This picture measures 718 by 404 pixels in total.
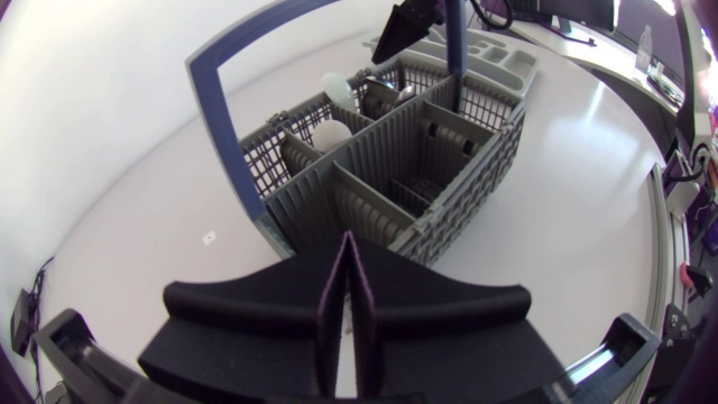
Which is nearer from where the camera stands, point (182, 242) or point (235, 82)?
point (182, 242)

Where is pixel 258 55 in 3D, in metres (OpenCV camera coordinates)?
(-0.236, -0.336, 0.579)

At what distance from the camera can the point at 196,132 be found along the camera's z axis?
0.453 m

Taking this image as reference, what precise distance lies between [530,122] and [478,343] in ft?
1.375

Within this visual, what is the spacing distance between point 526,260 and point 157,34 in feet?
2.394

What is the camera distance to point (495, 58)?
467mm

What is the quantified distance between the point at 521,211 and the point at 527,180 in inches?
2.10

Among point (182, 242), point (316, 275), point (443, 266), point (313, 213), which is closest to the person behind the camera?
point (316, 275)

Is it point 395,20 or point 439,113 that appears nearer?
point 439,113

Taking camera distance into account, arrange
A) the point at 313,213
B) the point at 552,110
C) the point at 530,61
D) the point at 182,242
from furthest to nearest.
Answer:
the point at 530,61 → the point at 552,110 → the point at 182,242 → the point at 313,213

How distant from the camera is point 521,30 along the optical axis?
29.18 inches

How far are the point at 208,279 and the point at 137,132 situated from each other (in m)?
0.446

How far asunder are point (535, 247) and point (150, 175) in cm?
61.0

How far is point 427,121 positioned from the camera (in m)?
0.204

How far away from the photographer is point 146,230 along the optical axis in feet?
0.962

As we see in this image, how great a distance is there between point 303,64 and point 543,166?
0.570 m

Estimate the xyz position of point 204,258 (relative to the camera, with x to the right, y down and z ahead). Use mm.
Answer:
(-166, 87, 252)

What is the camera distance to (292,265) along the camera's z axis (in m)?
0.069

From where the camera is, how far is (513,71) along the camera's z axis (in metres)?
0.450

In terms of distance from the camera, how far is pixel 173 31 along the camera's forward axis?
15.26 inches

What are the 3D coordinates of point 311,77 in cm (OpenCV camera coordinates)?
(-8.2, -23.1, 52.2)

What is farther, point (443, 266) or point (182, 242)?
point (182, 242)

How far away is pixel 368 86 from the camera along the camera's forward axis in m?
0.232
